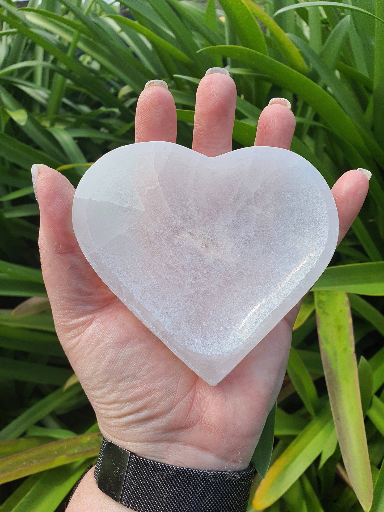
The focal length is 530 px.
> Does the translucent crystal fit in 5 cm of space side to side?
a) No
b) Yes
a
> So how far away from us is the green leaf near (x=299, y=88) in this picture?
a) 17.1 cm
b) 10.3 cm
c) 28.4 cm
c
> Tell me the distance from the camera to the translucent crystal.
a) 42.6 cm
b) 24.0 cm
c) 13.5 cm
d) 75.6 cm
b
